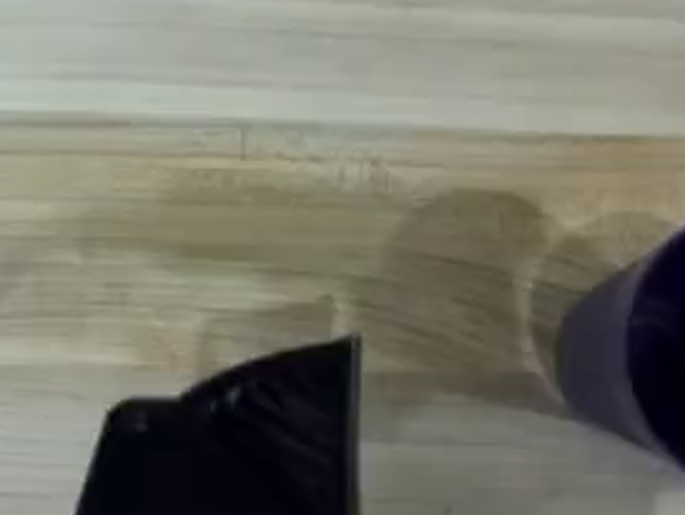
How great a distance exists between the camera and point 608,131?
358 mm

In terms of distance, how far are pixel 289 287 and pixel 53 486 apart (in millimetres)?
111

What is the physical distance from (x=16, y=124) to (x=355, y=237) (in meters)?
0.13

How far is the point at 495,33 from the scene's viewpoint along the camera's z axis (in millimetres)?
362

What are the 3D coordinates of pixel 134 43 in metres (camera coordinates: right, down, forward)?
(-0.079, -0.081, 0.357)

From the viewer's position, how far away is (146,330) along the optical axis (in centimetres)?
33.8

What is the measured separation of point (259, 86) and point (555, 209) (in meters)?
0.12

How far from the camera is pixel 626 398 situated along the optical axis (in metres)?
0.25

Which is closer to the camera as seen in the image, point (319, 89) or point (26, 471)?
point (26, 471)

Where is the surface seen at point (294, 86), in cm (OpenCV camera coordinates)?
(-1.8, -6.5, 35.6)

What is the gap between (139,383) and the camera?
335 millimetres

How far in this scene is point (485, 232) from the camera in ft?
1.15

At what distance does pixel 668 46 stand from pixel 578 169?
0.206 ft

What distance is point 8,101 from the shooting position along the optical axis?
35.1 centimetres

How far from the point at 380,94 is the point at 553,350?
0.389ft

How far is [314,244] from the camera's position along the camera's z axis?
0.35m

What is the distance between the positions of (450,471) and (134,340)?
4.98 inches

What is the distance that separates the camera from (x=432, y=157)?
0.35 meters

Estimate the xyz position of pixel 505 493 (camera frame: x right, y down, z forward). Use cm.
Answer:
(6.1, 8.8, 33.4)

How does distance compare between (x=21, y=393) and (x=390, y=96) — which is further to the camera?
(x=390, y=96)
